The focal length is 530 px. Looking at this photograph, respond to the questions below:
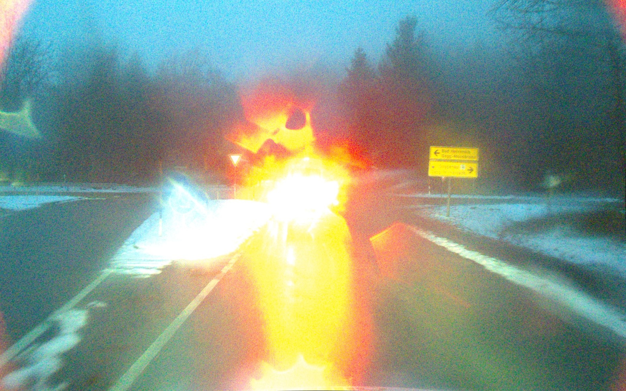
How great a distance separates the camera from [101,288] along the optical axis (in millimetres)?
7582

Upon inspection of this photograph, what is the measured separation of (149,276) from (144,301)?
5.86ft

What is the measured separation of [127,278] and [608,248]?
12522 millimetres

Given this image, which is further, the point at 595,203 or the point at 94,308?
the point at 595,203

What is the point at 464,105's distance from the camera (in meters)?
24.2

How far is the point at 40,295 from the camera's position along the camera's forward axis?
23.1 ft

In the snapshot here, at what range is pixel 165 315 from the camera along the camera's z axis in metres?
6.21

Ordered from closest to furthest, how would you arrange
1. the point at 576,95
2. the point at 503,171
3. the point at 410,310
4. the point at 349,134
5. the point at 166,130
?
the point at 410,310, the point at 166,130, the point at 576,95, the point at 503,171, the point at 349,134

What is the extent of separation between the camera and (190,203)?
11716mm

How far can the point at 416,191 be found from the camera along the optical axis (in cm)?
2476

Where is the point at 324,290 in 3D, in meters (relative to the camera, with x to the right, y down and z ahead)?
(0.10, 1.41, 7.94)

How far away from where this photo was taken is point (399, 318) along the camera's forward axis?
6.32m

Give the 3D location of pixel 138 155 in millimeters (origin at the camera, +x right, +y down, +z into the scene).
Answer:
(-3880, -756, 11378)

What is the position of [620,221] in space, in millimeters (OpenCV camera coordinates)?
(10351, 944, 18038)

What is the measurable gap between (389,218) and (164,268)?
53.6 feet

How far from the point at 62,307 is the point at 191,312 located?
1.59 metres

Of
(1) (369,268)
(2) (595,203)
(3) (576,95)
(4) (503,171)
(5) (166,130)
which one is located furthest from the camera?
(4) (503,171)

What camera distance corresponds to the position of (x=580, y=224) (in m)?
19.2

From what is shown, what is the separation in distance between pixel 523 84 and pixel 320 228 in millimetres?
10203

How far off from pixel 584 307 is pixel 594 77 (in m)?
13.8

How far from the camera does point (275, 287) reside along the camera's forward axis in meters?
7.99

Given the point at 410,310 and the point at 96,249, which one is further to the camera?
the point at 96,249

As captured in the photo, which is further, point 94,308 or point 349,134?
point 349,134
